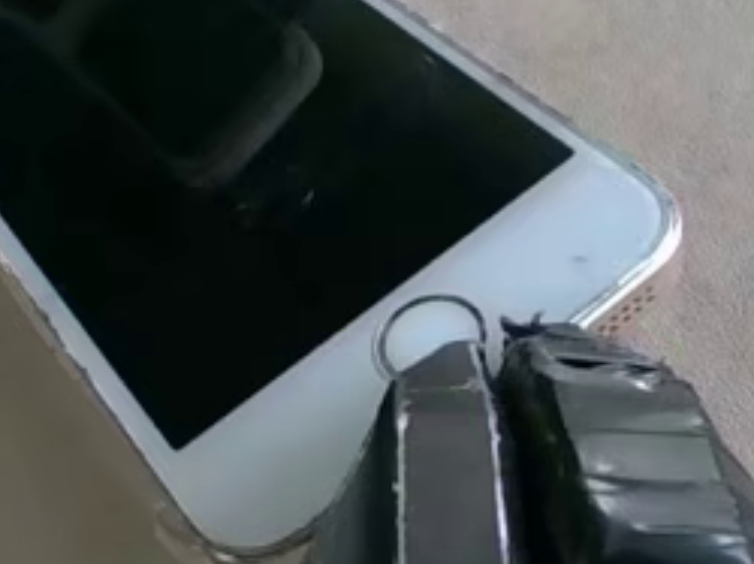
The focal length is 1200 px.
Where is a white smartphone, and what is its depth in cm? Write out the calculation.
Location: (251, 191)
Edges: (32, 304), (425, 24)
Size in pixels = √((425 − 32)² + (304 − 24)²) = 483 px
Physical size ≈ 5.8 cm
Distance = focal length × physical size ÷ size in pixels = 1200 × 5.8 ÷ 483 = 14.4 cm
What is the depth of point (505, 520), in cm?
6.9
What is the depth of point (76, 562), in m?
0.130
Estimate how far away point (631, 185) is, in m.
0.125
